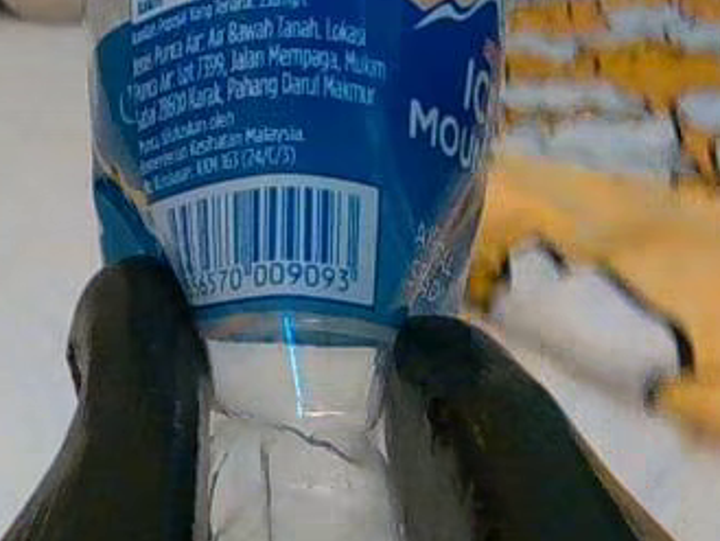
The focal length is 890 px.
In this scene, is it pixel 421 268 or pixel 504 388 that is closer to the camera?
pixel 504 388

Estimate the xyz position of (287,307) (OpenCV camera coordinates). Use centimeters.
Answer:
(-0.8, 0.4, 9.7)

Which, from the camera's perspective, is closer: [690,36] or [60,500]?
[60,500]

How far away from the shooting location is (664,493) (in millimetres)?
341

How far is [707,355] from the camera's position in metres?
0.381

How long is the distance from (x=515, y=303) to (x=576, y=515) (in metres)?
0.364

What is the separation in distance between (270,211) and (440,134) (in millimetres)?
22

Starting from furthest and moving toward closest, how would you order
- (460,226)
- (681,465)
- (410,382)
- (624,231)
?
(624,231)
(681,465)
(460,226)
(410,382)

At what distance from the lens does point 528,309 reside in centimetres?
42.3

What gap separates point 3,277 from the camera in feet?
1.559

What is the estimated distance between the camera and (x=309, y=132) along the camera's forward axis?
0.314 feet

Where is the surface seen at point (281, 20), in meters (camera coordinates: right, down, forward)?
(-0.009, -0.027, 0.096)

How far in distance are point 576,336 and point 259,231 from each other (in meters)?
0.326

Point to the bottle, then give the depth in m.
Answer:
(292, 82), 0.095 m

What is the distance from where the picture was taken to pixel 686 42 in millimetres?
933

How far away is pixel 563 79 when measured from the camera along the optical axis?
31.87 inches

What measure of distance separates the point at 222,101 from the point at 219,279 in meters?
0.019

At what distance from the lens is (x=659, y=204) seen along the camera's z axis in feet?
1.628
